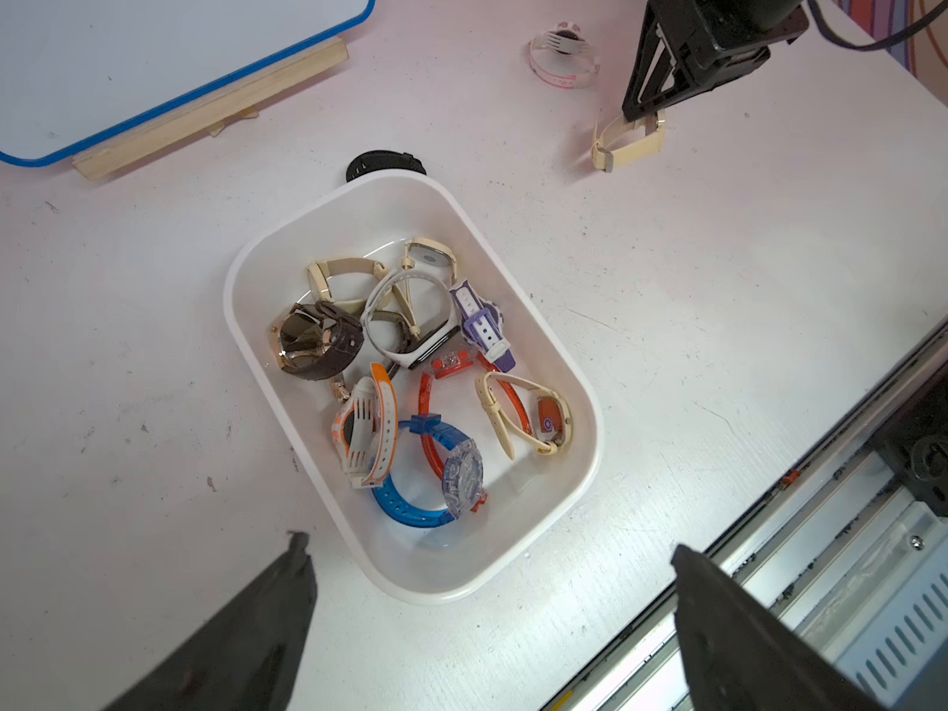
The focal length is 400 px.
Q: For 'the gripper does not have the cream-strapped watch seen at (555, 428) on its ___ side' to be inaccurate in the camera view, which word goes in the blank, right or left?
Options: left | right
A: right
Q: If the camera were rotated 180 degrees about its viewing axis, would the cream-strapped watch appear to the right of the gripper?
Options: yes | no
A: no
